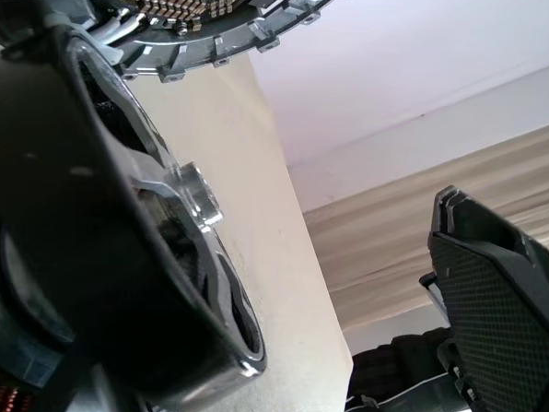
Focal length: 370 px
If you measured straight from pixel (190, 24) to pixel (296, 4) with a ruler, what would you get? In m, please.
0.031 metres
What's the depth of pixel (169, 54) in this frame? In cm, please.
10.4 centimetres
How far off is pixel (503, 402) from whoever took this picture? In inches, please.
2.8 inches
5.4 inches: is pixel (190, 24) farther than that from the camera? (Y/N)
N
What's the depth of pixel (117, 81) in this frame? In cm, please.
7.9 centimetres
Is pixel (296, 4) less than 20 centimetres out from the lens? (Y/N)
Y
